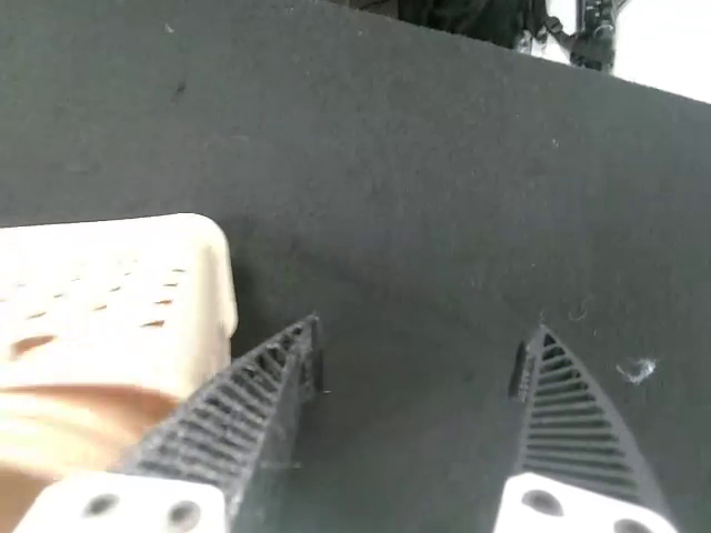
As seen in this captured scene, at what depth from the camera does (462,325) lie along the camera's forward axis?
0.886 feet

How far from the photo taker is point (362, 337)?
26.4 centimetres

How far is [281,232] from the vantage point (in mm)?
271

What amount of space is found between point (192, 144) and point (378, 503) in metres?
0.209

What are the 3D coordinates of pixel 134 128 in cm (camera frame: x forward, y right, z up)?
(27.4, -11.6, 7.1)

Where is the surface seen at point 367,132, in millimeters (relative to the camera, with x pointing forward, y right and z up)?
(285, 10, 72)

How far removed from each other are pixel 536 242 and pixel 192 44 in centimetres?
22.2

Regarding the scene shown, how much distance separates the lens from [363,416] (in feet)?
0.841

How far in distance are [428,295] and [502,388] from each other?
0.201 feet

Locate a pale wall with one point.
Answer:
(666, 44)

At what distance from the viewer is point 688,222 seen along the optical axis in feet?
0.966

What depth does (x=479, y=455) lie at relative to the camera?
258mm

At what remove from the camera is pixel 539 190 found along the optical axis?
289 mm

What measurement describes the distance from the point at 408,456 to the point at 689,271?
192mm

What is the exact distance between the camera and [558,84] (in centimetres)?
30.1
